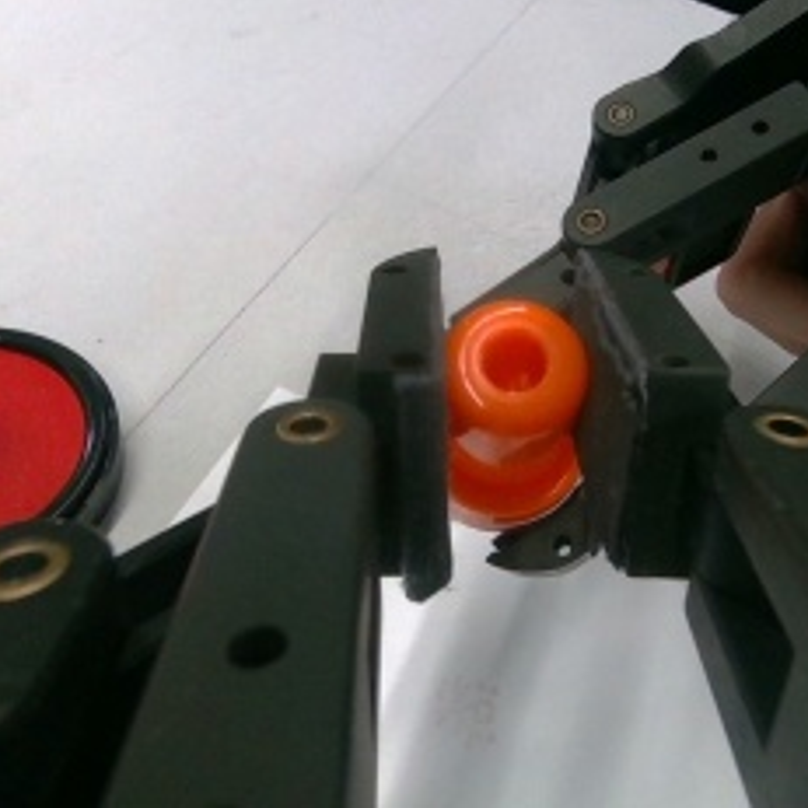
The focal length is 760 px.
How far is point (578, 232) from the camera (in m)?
0.131
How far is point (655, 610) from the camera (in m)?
0.190
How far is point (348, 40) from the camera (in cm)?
32.0
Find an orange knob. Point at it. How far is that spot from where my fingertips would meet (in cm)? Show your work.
Where the fingertips would meet: pixel (488, 355), depth ≈ 10.8 cm
Orange knob: pixel (512, 355), depth ≈ 10.1 cm
Ahead = object depth − fingertip depth = 10.1 − 10.8 = -0.7 cm
Right of the fingertips ≈ 0.3 cm
Down from the fingertips ≈ 0.0 cm
Distance = √(ahead² + right² + down²) = √((-0.7)² + 0.3² + 0.0²) = 0.8 cm
